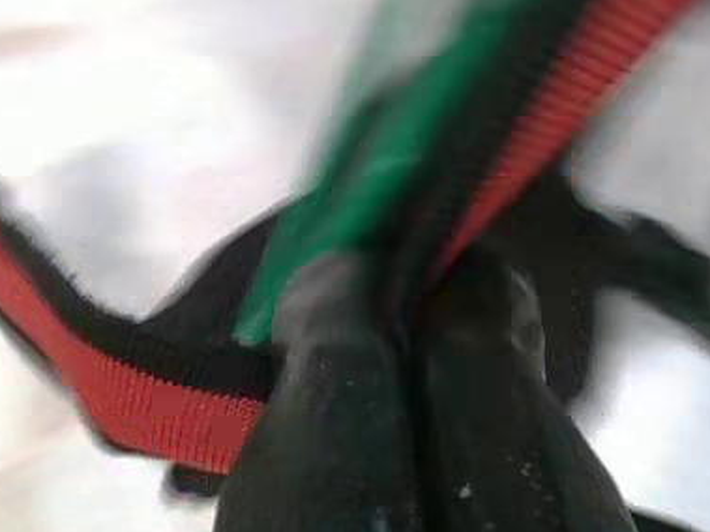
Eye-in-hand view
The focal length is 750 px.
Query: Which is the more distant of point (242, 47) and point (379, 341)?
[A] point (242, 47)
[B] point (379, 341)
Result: [A]
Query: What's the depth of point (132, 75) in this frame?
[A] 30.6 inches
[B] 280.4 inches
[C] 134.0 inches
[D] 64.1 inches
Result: [A]
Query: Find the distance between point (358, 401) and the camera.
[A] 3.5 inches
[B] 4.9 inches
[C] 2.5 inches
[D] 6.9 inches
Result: [C]
